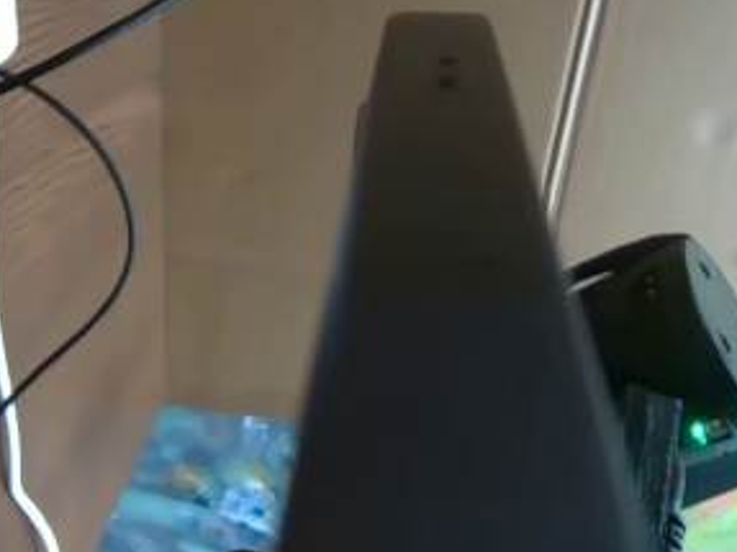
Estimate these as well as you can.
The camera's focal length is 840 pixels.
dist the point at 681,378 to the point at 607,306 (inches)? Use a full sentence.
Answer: The distance separating the point at 681,378 and the point at 607,306 is roughly 1.0 inches.
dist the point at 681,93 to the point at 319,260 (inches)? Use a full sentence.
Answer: The distance separating the point at 681,93 and the point at 319,260 is roughly 17.6 inches.
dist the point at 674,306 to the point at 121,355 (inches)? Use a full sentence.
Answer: The distance separating the point at 674,306 and the point at 121,355 is roughly 28.9 inches.
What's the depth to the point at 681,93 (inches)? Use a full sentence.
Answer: The point at 681,93 has a depth from the camera of 35.7 inches.
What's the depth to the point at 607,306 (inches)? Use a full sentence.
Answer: The distance from the camera to the point at 607,306 comes out to 8.4 inches.
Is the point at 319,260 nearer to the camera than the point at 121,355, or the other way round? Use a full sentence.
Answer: Between the point at 121,355 and the point at 319,260, the one more in the foreground is the point at 121,355.
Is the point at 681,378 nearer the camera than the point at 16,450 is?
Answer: Yes.
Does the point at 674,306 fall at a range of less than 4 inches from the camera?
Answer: No.
